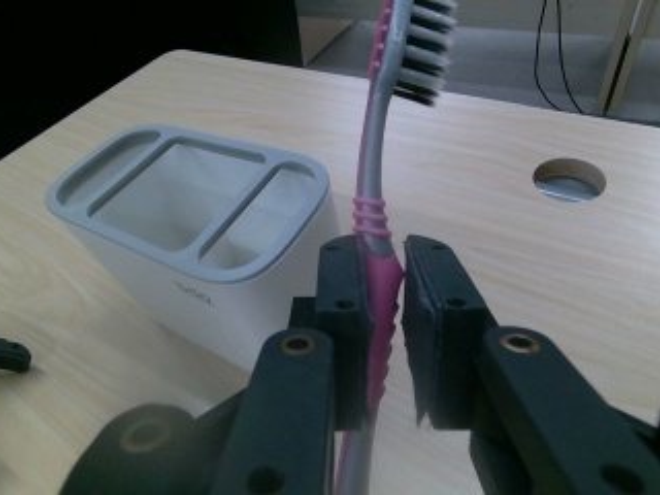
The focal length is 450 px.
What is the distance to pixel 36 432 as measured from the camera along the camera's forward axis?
0.273m

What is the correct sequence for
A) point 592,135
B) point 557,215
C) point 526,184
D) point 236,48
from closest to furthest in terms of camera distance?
point 557,215, point 526,184, point 592,135, point 236,48

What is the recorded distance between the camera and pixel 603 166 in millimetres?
332

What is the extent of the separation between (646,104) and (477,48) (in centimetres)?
55.9

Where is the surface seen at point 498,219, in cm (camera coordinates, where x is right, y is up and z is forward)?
(12.0, 2.0, 31.7)

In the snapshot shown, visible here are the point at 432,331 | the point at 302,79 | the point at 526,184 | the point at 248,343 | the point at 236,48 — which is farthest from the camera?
the point at 236,48

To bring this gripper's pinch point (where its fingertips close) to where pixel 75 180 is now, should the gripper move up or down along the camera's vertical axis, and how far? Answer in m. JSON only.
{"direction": "up", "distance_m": 0.043}

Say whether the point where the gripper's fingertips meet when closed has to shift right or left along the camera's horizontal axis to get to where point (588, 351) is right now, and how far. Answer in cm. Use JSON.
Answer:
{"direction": "right", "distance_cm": 13.0}

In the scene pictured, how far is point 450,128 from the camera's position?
39.8 cm

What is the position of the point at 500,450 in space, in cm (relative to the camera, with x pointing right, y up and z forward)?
(2.6, -3.1, 6.8)

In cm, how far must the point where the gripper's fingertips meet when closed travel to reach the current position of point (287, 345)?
4.6

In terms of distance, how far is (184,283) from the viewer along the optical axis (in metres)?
0.194

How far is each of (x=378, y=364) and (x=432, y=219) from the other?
0.814 ft

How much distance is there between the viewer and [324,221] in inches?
7.88

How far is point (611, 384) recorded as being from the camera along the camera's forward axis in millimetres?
228

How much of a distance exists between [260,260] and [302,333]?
0.104m

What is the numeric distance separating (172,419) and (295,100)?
460 millimetres

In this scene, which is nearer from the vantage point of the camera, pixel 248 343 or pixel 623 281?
pixel 248 343

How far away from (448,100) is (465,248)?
18.9 cm

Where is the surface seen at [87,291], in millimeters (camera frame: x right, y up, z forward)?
(-185, -34, 346)

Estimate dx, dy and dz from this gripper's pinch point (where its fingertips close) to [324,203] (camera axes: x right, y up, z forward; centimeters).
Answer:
(-1.4, 2.6, 8.4)

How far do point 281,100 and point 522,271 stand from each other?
32.0 centimetres

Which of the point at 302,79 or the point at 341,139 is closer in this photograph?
the point at 341,139

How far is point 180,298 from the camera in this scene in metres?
0.217

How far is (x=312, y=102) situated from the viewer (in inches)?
18.59

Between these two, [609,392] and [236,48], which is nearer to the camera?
[609,392]

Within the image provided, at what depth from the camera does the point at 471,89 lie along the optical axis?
1617mm
